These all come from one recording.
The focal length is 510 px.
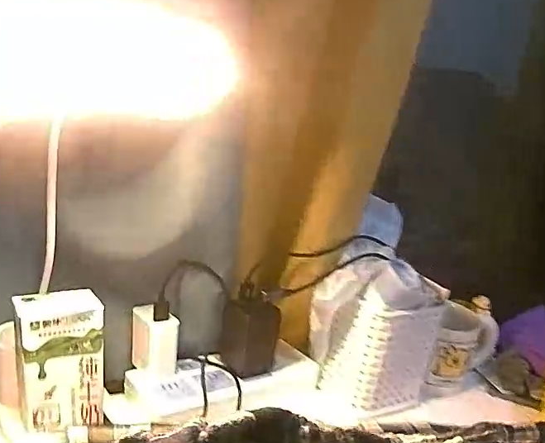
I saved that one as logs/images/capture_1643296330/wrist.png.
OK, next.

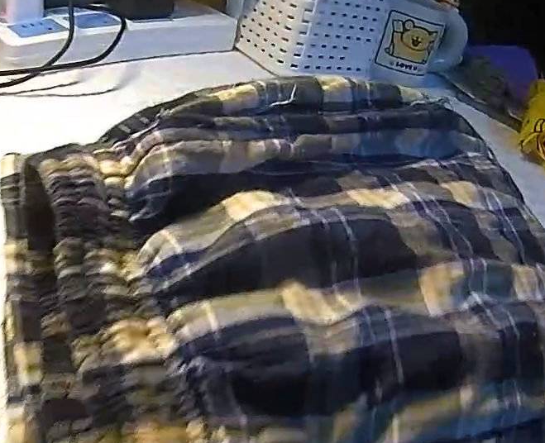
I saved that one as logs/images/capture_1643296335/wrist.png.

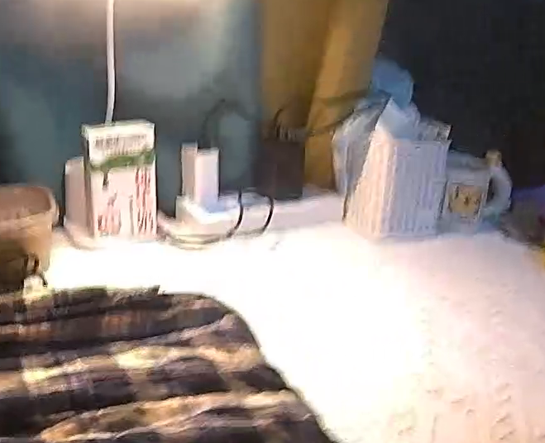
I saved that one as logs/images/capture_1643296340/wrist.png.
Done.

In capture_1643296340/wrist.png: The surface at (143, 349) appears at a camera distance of 25.3 cm.
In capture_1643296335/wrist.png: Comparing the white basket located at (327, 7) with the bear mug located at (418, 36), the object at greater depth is the bear mug.
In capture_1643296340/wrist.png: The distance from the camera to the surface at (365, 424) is 28.8 cm.
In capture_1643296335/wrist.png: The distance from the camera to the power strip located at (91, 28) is 31.2 cm.
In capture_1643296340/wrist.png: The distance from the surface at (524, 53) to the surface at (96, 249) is 76.9 cm.
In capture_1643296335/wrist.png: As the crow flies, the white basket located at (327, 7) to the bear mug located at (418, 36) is 11.0 cm.
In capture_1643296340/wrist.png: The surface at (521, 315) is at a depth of 43.5 cm.
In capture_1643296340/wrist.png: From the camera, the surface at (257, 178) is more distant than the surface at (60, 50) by 13.1 cm.
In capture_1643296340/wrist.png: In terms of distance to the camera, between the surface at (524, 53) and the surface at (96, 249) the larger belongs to the surface at (524, 53).
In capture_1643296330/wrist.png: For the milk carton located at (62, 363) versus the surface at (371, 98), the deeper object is the surface at (371, 98).
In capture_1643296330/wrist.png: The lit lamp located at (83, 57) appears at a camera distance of 30.7 cm.
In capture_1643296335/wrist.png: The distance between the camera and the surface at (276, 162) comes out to 16.4 cm.
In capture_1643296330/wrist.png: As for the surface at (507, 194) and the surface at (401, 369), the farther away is the surface at (507, 194).
